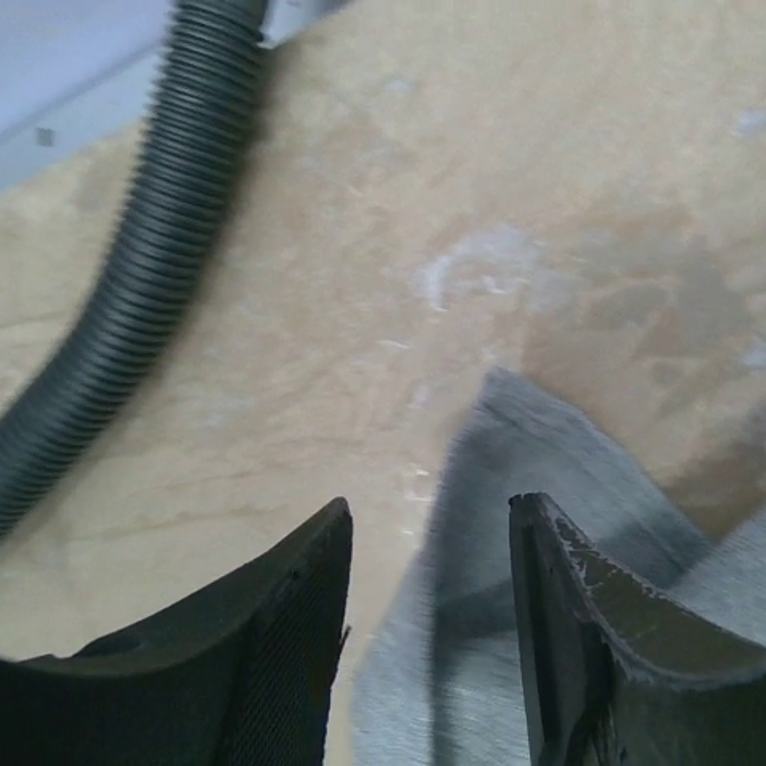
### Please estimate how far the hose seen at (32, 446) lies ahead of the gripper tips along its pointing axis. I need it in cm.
4.0 cm.

